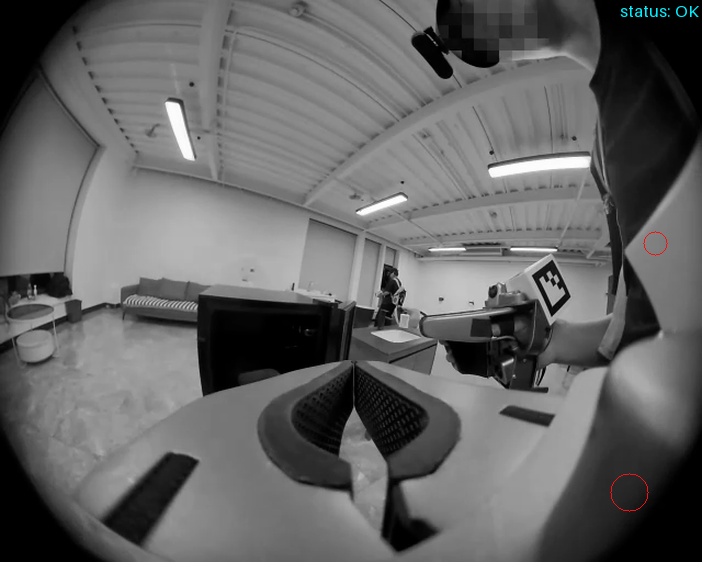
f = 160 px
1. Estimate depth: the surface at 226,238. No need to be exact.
2.7 m
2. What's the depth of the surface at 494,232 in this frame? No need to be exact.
3.2 m
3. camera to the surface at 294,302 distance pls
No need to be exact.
0.5 m
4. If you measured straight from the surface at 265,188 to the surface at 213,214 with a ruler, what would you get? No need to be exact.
1.1 m
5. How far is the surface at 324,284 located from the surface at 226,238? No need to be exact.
2.4 m
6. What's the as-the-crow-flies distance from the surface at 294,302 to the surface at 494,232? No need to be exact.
4.7 m
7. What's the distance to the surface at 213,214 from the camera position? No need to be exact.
2.5 m
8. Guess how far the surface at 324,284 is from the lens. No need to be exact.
4.0 m
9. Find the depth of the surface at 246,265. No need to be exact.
2.9 m
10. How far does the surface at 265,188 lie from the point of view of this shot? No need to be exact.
2.9 m
